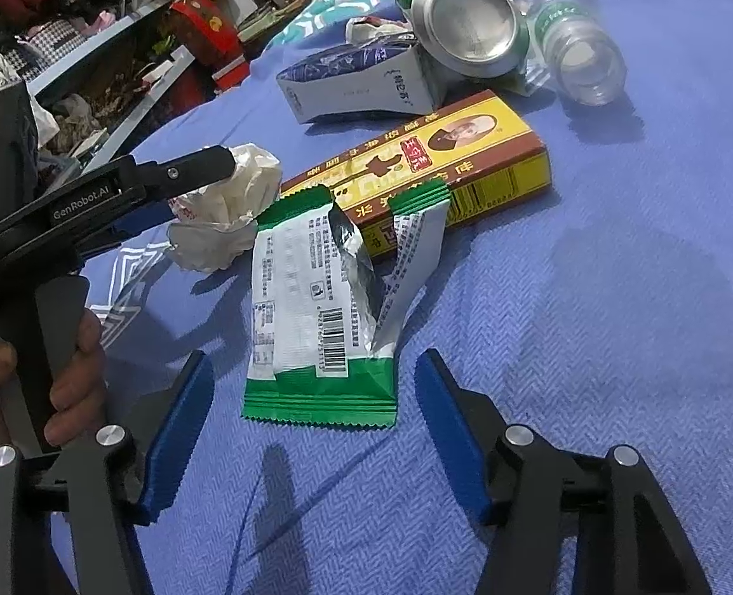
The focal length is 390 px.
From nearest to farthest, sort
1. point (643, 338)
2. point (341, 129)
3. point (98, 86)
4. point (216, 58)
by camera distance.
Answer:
point (643, 338) < point (341, 129) < point (98, 86) < point (216, 58)

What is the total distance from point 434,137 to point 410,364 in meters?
0.098

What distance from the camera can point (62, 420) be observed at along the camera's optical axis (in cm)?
12.9

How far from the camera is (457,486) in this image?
8.1cm

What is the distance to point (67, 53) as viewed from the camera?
921 mm

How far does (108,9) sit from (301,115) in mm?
1747

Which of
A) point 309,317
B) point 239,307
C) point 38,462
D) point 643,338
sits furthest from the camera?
point 239,307

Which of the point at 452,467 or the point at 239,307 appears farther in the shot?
the point at 239,307

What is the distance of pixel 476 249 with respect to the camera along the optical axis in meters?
0.151

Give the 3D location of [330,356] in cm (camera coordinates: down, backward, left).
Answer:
(2.1, -13.7, 1.2)

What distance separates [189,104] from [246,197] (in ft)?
6.152

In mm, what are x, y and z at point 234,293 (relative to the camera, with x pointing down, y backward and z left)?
(-2, -204, 71)

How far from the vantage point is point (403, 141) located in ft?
0.557

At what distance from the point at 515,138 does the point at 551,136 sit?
47 millimetres

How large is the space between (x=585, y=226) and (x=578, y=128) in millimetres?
67

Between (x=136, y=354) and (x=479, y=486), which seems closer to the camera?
(x=479, y=486)

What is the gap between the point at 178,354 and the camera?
0.195 m

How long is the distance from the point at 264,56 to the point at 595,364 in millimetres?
596

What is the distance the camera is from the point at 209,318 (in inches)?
7.89

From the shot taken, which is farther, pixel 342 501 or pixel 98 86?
pixel 98 86

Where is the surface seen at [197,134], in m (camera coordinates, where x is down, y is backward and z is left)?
(-0.217, -0.454, 0.221)

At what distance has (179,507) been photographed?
0.445 ft

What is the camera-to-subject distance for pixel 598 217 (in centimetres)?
13.2
